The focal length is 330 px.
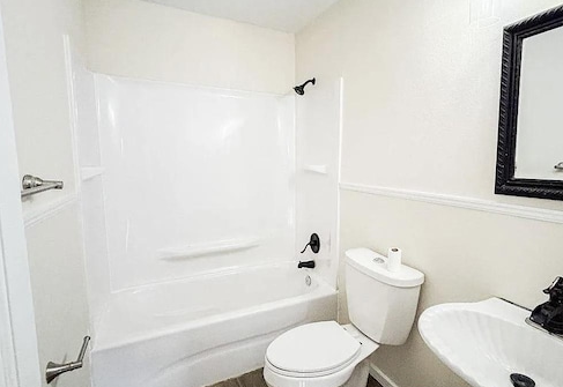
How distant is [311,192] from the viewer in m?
2.56

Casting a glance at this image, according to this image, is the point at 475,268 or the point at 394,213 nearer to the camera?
the point at 475,268

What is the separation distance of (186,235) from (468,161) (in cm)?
198

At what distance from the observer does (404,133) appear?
5.22ft

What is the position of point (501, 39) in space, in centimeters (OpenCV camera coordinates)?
(80, -56, 115)

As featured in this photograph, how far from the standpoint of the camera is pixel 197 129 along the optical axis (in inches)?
98.8

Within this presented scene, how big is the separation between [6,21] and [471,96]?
57.8 inches

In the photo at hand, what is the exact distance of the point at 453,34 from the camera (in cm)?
133

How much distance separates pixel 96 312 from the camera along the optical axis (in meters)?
1.96

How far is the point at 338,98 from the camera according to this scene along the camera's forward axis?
6.95ft

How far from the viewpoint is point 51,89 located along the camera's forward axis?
1.30 meters

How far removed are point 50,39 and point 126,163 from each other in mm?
1090

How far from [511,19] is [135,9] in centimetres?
215

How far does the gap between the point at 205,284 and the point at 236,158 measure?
1004 mm

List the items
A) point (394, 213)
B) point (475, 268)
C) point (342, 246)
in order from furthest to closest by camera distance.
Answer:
point (342, 246)
point (394, 213)
point (475, 268)

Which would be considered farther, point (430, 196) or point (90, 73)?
point (90, 73)

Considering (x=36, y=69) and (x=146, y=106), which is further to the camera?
(x=146, y=106)

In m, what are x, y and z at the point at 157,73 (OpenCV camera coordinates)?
(-0.82, -0.80, 2.36)

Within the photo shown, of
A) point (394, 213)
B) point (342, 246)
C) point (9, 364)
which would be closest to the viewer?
point (9, 364)

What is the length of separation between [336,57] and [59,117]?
1.55 m

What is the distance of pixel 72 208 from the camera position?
152cm

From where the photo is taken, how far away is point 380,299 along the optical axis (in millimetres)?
1484

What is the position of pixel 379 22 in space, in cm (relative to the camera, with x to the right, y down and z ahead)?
(53, -90, 174)
